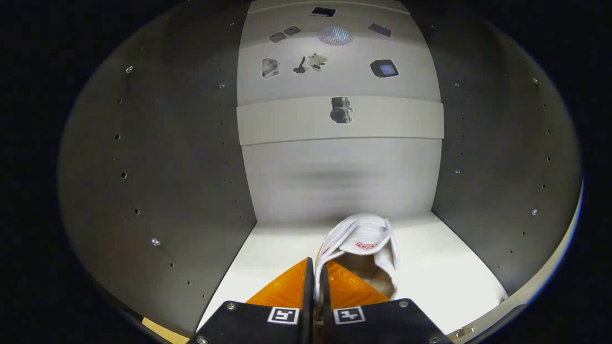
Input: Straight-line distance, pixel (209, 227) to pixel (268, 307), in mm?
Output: 147
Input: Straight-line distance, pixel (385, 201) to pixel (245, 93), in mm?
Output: 312
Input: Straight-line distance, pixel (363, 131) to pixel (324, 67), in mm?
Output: 134
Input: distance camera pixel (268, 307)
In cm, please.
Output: 6.2
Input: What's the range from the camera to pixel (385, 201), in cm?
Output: 28.6
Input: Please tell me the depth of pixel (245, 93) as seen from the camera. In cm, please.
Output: 25.9
